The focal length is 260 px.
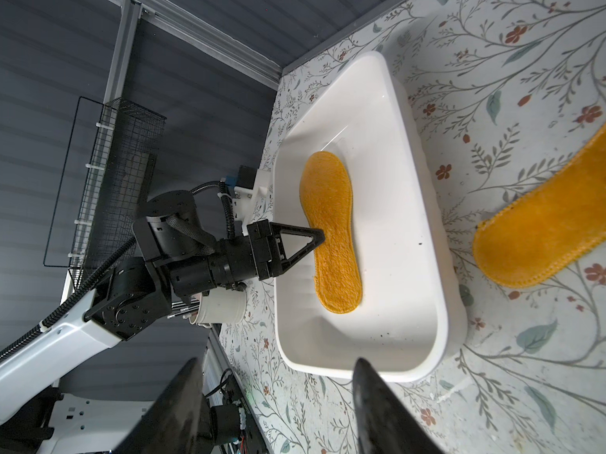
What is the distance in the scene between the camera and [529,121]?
0.829ft

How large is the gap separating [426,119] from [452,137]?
4.4 cm

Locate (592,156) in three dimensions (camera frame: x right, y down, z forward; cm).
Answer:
(21.0, -4.8, 21.3)

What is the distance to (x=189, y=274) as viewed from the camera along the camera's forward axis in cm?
29.3

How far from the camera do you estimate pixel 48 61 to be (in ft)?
1.557

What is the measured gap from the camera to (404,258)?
0.320 meters

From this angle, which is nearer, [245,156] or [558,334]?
[558,334]

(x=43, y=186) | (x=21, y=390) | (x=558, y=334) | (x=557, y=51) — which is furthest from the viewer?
(x=43, y=186)

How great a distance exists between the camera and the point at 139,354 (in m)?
0.685

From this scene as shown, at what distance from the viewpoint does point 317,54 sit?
0.576m

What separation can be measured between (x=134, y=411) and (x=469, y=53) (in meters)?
0.668

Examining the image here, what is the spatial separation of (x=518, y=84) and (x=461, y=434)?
0.303 m

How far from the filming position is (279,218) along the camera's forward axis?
0.455 meters

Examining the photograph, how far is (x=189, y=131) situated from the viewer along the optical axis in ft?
2.139

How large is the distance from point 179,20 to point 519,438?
822 mm

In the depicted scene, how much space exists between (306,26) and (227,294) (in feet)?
1.886

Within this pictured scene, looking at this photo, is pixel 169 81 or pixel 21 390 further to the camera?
pixel 169 81

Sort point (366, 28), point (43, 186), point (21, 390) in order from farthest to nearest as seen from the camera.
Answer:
point (43, 186), point (366, 28), point (21, 390)

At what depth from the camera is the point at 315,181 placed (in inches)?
16.92

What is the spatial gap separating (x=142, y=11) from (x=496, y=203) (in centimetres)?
74.2

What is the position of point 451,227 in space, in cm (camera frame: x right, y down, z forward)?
(15.4, 0.1, 29.0)

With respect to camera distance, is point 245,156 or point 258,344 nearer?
point 258,344

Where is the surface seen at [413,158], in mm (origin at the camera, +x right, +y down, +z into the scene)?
(102, -60, 256)
